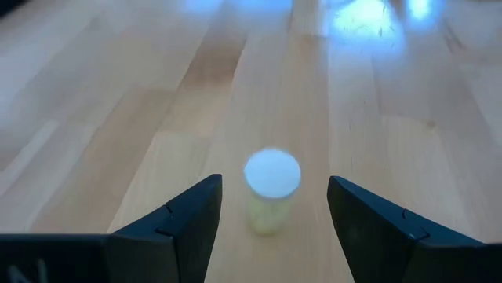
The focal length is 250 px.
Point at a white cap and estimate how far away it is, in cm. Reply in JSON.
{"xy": [272, 174], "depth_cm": 11.9}
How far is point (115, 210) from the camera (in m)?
0.168
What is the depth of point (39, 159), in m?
0.189
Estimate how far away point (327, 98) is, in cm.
23.7
